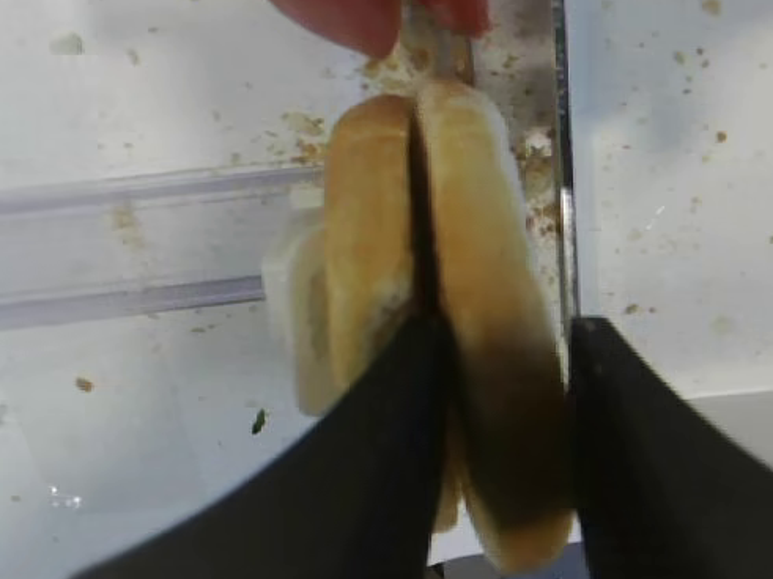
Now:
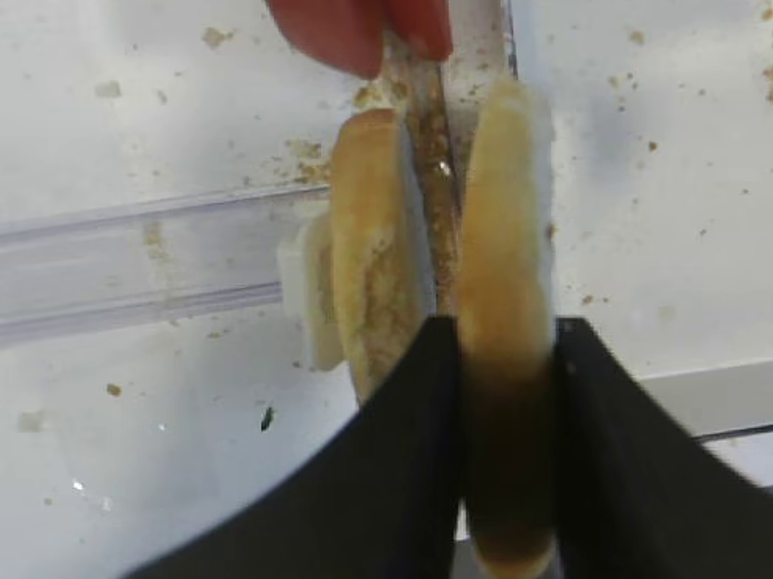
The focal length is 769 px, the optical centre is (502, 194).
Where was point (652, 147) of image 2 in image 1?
[720, 137]
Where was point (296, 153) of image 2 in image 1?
[295, 128]
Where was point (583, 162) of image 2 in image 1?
[635, 153]
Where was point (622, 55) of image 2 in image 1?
[692, 27]
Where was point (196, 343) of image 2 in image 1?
[177, 339]
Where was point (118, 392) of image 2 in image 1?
[90, 387]
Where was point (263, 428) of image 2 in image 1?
[254, 431]
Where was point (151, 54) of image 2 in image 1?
[120, 3]
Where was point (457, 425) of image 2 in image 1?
on the gripper
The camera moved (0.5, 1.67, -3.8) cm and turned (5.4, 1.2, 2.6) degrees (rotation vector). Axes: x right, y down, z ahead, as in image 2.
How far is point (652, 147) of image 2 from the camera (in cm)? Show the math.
Match in image 1: (720, 137)
Lens distortion: small
With the camera's turn undone = (720, 137) rotated by (-5.4, -1.2, -2.6) degrees = (701, 200)
Disparity in y = 200 - 147 = 53 px
Pixels from centre = 200 - 194 = 6 px
Depth = (focal length * move down - pixels from centre * move ahead) / disparity = (769 * 1.67 - 6 * (-3.8)) / 53 = (1284.23 - (-22.8)) / 53 = 1307.03 / 53 = 24.7 cm
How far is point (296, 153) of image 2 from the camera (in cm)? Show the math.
Match in image 1: (295, 128)
Lens distortion: small
With the camera's turn undone = (295, 128) rotated by (-5.4, -1.2, -2.6) degrees = (277, 210)
Disparity in y = 210 - 153 = 57 px
Pixels from centre = 210 - 194 = 16 px
Depth = (focal length * move down - pixels from centre * move ahead) / disparity = (769 * 1.67 - 16 * (-3.8)) / 57 = (1284.23 - (-60.8)) / 57 = 1345.03 / 57 = 23.6 cm
